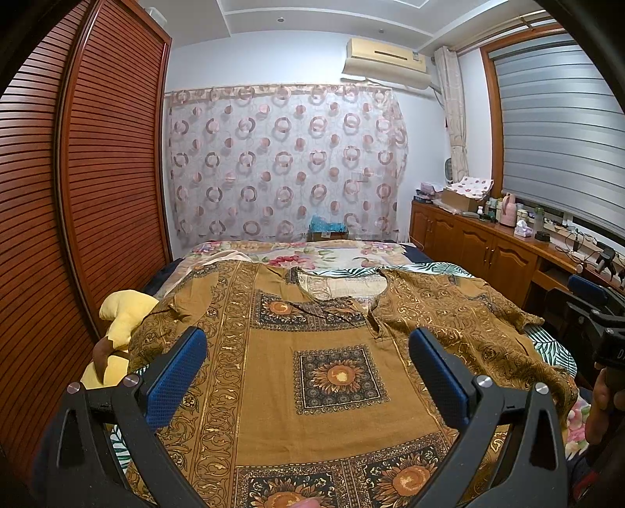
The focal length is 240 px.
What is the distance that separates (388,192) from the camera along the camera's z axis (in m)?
2.099

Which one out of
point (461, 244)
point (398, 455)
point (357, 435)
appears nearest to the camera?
point (398, 455)

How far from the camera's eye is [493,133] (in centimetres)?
131.7

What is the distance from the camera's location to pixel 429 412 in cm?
19.6

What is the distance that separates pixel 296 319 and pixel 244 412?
0.544ft

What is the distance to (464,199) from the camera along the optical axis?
1521 mm

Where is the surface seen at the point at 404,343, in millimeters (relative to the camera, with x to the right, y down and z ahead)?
(134, 110, 300)

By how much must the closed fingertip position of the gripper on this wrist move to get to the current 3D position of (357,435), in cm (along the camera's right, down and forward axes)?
(4.9, 12.9, 5.4)

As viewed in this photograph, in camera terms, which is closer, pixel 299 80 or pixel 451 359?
pixel 451 359

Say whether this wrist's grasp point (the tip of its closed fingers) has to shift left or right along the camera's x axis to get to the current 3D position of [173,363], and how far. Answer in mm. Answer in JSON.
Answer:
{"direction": "left", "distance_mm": 50}

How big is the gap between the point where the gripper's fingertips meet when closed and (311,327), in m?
0.215

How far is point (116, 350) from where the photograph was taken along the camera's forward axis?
1.123 ft

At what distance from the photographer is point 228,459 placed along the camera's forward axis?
6.05 inches

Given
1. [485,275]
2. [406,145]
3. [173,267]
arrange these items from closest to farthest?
1. [173,267]
2. [485,275]
3. [406,145]

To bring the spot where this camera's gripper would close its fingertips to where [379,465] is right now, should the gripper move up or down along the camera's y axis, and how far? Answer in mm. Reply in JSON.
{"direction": "down", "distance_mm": 142}

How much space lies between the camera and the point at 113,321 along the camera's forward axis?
0.394 metres

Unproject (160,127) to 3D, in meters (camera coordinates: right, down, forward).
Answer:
(-0.784, -0.728, 0.969)

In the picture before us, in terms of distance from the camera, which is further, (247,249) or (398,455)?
(247,249)

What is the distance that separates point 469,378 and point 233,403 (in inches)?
8.97

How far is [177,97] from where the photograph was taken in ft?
5.212

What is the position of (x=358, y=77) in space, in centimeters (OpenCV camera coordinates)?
(47.1, -169.4, 169.3)

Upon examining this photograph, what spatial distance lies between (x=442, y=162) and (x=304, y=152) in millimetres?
1412

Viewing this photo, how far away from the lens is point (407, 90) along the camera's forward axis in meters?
1.755

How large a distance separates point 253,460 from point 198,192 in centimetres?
216.8

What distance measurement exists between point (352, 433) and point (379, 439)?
0.027m

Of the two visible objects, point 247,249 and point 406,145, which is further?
point 406,145

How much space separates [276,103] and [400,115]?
3.747ft
